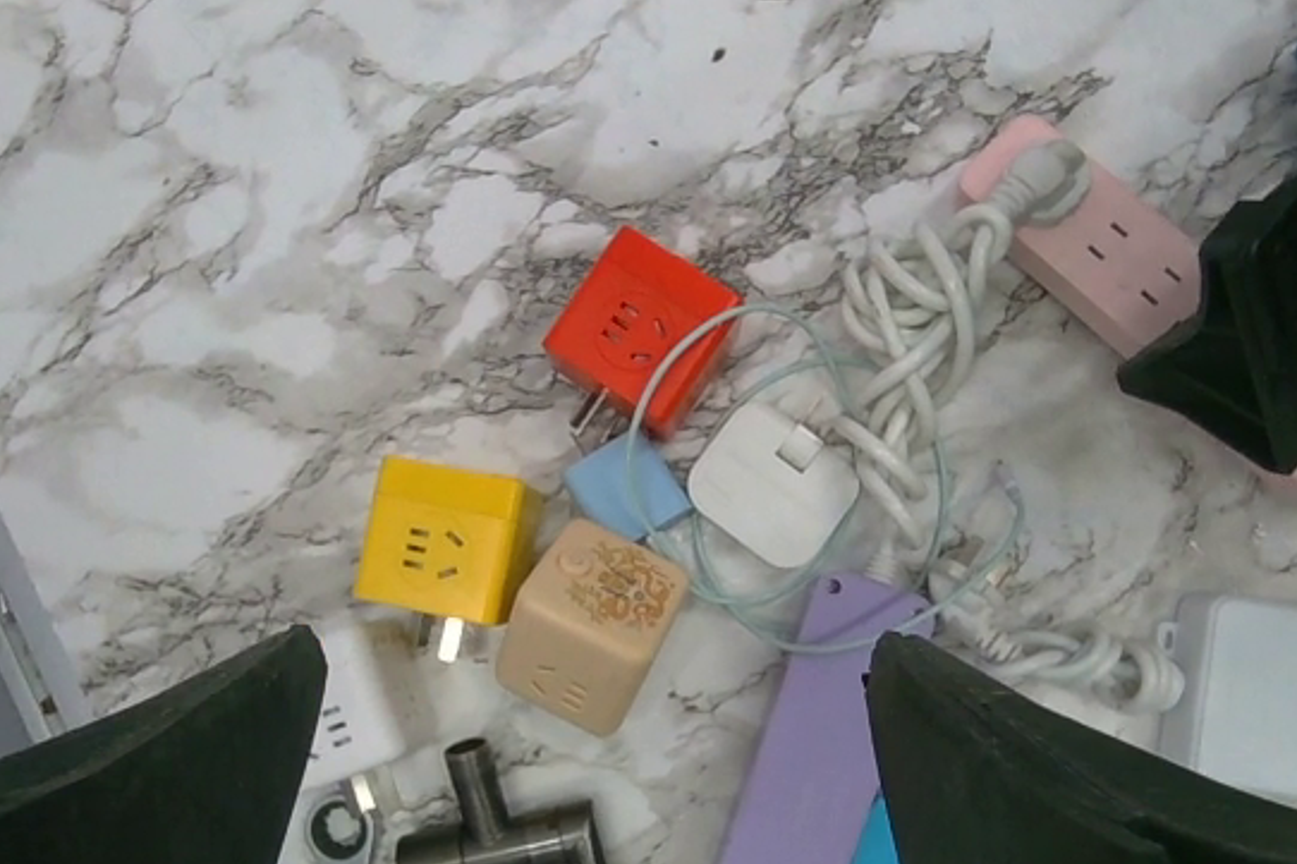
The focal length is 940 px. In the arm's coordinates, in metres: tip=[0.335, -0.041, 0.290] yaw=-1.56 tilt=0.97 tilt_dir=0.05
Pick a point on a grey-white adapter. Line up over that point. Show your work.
Grey-white adapter: pixel (1288, 707)
Spot straight below the gripper: (651, 639)
Error right in the picture: about 0.255 m
Error up in the picture: about -0.029 m
Picture right, in the arm's axes = (cos(yaw), sin(yaw)) = (cos(-1.56), sin(-1.56)) = (0.011, -1.000)
Picture up, in the arm's axes = (-sin(yaw), cos(yaw)) = (1.000, 0.011)
Move = error right * picture right + error up * picture up = 0.255 * (0.011, -1.000) + (-0.029) * (1.000, 0.011) = (-0.026, -0.255) m
Goal = tip + move = (0.335, -0.041) + (-0.026, -0.255) = (0.309, -0.296) m
Length of the move = sqrt((-0.026)^2 + (-0.255)^2) = 0.256 m
Lined up before the move (within 0.02 m)? 0.256 >= 0.02, so no
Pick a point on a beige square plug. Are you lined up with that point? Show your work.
Beige square plug: pixel (597, 609)
Spot straight below the gripper: (651, 639)
Error right in the picture: about -0.021 m
Error up in the picture: about 0.011 m
Picture right, in the arm's axes = (cos(yaw), sin(yaw)) = (cos(-1.56), sin(-1.56)) = (0.011, -1.000)
Picture up, in the arm's axes = (-sin(yaw), cos(yaw)) = (1.000, 0.011)
Move = error right * picture right + error up * picture up = -0.021 * (0.011, -1.000) + 0.011 * (1.000, 0.011) = (0.011, 0.021) m
Goal = tip + move = (0.335, -0.041) + (0.011, 0.021) = (0.346, -0.020) m
Length of the move = sqrt(0.011^2 + 0.021^2) = 0.024 m
Lined up (within 0.02 m)? 0.024 >= 0.02, so no
